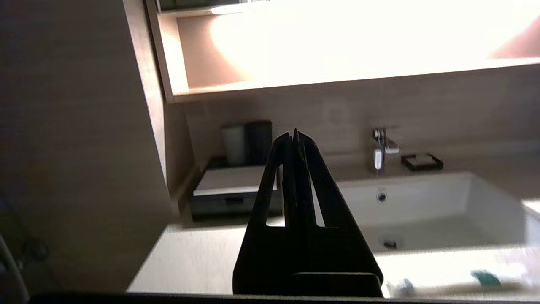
[request] Estimate the distance between the camera and the point at x=404, y=183. (Unit: inches) A rough figure will do.
[reply] 30 inches
[request] Which of the point at x=415, y=99 and the point at x=495, y=287 is at the front, depth-wise?
[reply] the point at x=495, y=287
[request] what depth is the point at x=328, y=143 at
(Unit: inches) A rough figure will do.
[reply] 34 inches
[request] The point at x=211, y=289 or the point at x=120, y=65: which one is farther away from the camera?
[reply] the point at x=120, y=65
[request] How far does the point at x=206, y=217 lie from the point of view of this shot, in inches? A rough figure will do.
[reply] 26 inches
[request] what's the real distance the point at x=415, y=99 to the point at x=495, y=287
(Unit: inches) A rough figure will do.
[reply] 22 inches
